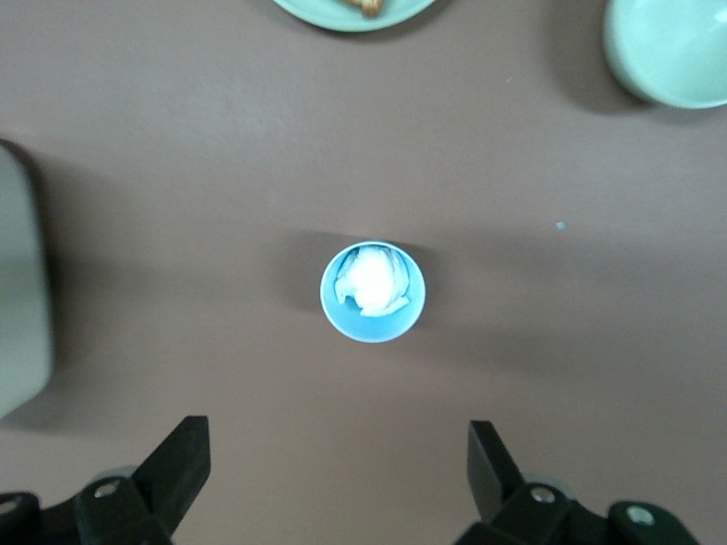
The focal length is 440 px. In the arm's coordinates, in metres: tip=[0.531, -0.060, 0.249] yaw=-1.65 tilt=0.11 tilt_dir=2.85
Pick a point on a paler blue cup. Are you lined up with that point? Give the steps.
Paler blue cup: pixel (359, 328)
Where the gripper would land: (360, 305)
Gap right in the picture ≈ 0.000 m
Gap up in the picture ≈ -0.014 m
Picture right, in the arm's axes = (cos(yaw), sin(yaw)) = (cos(-1.65), sin(-1.65)) = (-0.079, -0.997)
Picture up, in the arm's axes = (-sin(yaw), cos(yaw)) = (0.997, -0.079)
Move = gap right × picture right + gap up × picture up = 0.000 × (-0.079, -0.997) + (-0.014) × (0.997, -0.079) = (-0.014, 0.001) m
New position = tip + move = (0.531, -0.060) + (-0.014, 0.001) = (0.517, -0.059) m
Length of the move = √((-0.014)² + 0.001²) = 0.014 m
Lined up (within 0.02 m)? 0.014 < 0.02, so yes
